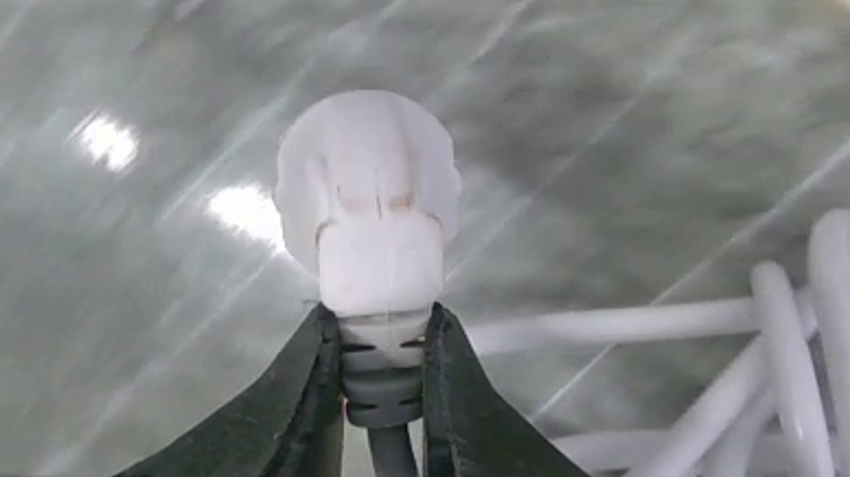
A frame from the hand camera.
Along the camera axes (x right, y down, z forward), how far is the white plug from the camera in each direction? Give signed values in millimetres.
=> (-7, -8, 129)
